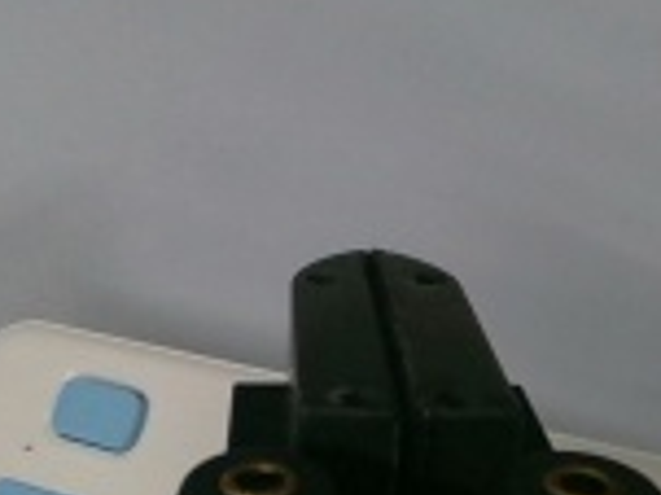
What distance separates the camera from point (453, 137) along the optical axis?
0.212 m

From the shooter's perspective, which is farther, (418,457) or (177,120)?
(177,120)

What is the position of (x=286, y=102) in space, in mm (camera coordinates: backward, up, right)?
(-227, 34, -11)

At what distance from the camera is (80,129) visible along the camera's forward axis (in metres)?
0.240

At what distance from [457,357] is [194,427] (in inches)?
3.72

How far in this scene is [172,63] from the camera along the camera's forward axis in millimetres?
242

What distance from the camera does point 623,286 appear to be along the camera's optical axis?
18.9 centimetres

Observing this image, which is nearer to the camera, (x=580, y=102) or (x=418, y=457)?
(x=418, y=457)

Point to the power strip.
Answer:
[67, 492]

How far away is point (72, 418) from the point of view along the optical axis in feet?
0.571

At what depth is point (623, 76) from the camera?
8.17 inches

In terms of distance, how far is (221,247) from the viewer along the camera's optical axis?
0.215 metres

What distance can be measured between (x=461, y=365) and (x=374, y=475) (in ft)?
0.041

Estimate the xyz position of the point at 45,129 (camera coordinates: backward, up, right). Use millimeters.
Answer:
(-244, 31, -74)

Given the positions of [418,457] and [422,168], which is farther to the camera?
[422,168]

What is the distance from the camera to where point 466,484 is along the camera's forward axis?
0.245 ft

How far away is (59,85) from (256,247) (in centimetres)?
7.8

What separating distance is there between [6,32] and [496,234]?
0.151 m
